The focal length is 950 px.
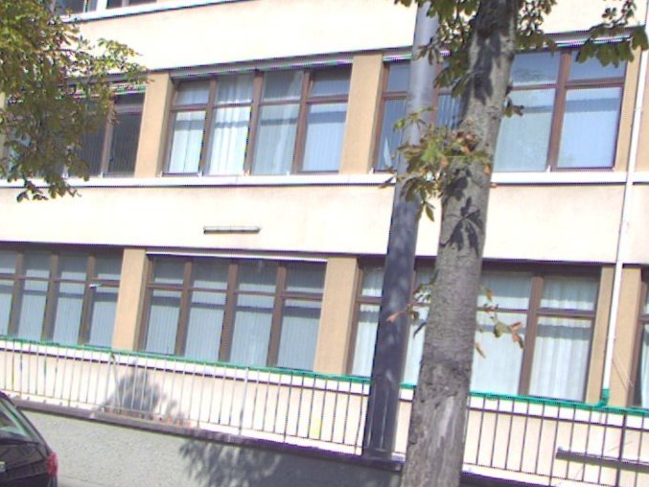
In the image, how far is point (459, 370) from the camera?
4.67 meters

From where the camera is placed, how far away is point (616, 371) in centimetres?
1699

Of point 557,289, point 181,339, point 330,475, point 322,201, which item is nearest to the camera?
point 330,475

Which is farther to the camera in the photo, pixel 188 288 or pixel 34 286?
pixel 34 286

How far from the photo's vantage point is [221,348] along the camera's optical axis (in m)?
21.6

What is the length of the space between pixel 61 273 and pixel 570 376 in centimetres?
1382

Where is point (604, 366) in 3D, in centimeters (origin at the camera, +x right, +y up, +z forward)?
(506, -215, 1715)

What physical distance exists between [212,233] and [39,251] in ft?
19.5

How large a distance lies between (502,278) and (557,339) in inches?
64.5

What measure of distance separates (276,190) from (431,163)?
17.1 m

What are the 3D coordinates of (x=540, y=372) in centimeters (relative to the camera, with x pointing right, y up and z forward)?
(415, -240, 1822)

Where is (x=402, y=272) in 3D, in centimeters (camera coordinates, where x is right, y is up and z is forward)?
(82, -32, 1022)

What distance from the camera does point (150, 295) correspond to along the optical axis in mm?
23343

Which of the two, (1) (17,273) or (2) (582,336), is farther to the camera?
(1) (17,273)

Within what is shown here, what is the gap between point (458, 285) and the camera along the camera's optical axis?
4739mm

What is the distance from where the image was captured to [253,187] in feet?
71.6

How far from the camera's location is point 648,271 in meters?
17.2

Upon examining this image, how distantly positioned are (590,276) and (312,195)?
6291 millimetres

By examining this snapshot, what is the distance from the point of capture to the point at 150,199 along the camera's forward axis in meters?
23.3

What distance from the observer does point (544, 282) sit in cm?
1838

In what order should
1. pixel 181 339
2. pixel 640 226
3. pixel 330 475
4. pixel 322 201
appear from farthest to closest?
pixel 181 339 → pixel 322 201 → pixel 640 226 → pixel 330 475

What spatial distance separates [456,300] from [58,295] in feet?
71.6

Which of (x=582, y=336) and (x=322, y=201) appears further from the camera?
(x=322, y=201)
